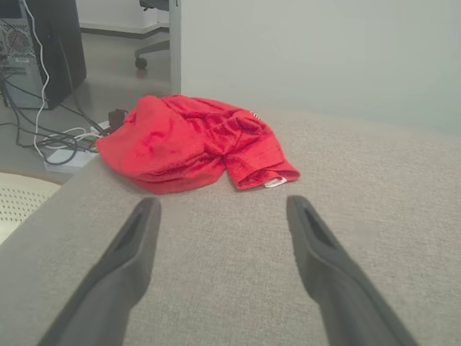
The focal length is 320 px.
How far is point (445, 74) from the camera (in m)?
0.681
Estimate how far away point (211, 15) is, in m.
0.699
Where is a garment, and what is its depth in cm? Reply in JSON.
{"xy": [193, 142], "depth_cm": 30.4}
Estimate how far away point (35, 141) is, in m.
1.198
